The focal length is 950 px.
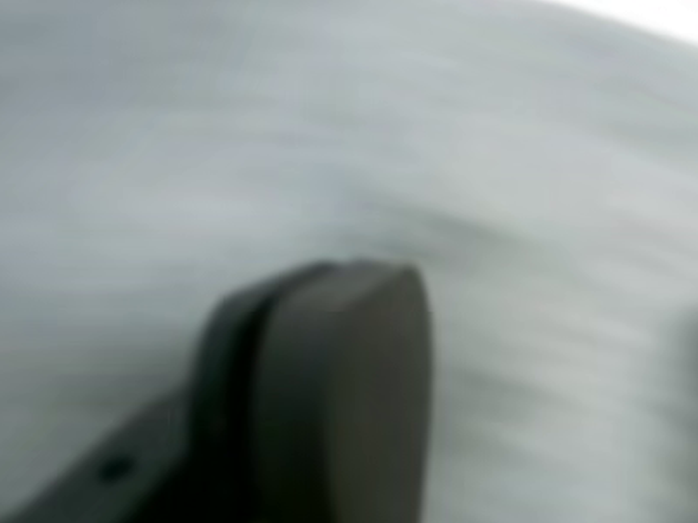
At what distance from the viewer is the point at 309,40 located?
0.170m

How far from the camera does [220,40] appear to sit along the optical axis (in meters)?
0.170

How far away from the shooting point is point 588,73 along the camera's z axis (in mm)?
170

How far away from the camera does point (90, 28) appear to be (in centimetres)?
17.1

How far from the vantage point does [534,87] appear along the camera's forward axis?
17.0 centimetres

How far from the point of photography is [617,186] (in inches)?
6.64

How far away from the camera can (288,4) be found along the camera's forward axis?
0.171 meters

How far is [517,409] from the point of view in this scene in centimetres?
16.5

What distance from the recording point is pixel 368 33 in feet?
0.559
